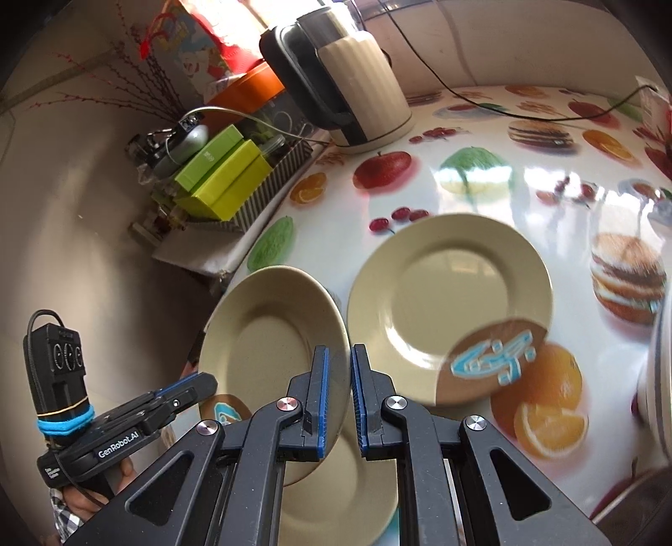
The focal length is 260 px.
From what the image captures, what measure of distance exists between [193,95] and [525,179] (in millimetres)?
789

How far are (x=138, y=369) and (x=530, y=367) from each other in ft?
4.069

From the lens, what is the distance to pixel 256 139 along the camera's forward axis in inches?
18.81

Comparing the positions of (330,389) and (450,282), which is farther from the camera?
(450,282)

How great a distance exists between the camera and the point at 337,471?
0.144 meters

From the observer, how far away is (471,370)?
0.130m

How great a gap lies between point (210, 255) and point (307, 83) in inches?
13.51

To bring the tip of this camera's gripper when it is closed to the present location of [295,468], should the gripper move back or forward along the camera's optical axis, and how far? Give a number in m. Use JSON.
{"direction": "back", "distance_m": 0.018}

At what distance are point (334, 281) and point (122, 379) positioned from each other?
1133 mm

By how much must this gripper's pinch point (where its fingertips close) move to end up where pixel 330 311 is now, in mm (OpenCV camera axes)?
(-4, -23, 4)

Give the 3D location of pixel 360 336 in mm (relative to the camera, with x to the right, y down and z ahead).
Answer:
(18, 35, 177)

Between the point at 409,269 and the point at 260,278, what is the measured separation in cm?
11.3

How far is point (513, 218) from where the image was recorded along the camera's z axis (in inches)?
6.97

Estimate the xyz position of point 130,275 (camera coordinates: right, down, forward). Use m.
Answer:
(-0.802, -0.039, 0.779)

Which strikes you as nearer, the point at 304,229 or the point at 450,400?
the point at 450,400

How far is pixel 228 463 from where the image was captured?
0.204 feet

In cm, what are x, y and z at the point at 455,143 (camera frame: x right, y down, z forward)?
(15.1, -17.8, 26.4)

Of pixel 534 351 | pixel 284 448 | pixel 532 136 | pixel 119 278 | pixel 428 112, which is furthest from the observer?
pixel 119 278

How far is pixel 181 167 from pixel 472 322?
0.528 m

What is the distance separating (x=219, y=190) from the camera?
15.42 inches

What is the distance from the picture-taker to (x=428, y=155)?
0.276m

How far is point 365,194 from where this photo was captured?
0.956 feet

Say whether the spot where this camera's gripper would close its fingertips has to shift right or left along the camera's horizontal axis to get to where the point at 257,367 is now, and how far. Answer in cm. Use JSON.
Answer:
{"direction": "left", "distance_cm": 5.3}

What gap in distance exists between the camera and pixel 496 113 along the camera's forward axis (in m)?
0.260

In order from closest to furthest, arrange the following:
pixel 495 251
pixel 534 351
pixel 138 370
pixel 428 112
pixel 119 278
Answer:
pixel 534 351 < pixel 495 251 < pixel 428 112 < pixel 119 278 < pixel 138 370

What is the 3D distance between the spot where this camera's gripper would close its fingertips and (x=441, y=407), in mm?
77

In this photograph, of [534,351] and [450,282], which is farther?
[450,282]
